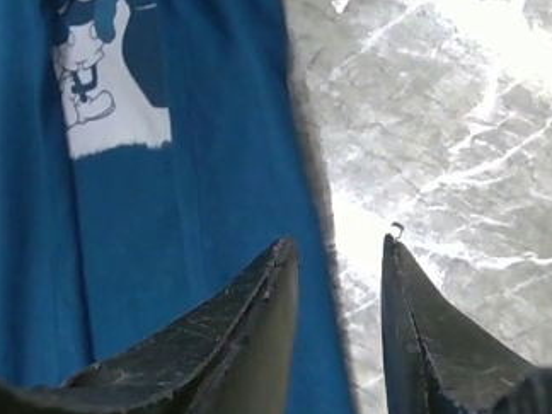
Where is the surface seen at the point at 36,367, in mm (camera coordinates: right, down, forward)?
(-153, 103, 461)

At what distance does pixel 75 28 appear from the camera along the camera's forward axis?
0.431m

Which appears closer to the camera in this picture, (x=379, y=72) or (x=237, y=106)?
(x=379, y=72)

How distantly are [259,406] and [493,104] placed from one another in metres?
0.230

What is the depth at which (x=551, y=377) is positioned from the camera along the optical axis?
33 millimetres

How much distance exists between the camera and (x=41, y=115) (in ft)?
1.422

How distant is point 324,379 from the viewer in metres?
0.348

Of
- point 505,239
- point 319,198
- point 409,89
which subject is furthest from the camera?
point 319,198

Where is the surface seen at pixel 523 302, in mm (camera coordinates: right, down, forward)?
(112, 43, 294)

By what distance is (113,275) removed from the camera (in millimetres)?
422

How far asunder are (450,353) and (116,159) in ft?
1.174

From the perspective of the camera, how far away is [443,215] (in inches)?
12.30

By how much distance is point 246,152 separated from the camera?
36.3 centimetres

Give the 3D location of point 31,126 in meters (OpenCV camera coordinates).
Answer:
(-0.152, -0.051, 0.438)

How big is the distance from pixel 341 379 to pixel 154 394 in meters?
0.285

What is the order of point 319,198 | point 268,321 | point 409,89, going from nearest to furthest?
1. point 268,321
2. point 409,89
3. point 319,198

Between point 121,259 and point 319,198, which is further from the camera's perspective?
point 121,259

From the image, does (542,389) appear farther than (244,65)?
No

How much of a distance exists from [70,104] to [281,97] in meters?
0.157

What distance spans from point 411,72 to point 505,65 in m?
0.046

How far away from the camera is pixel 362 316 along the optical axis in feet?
1.110

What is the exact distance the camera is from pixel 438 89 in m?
0.310

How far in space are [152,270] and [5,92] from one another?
0.497 feet
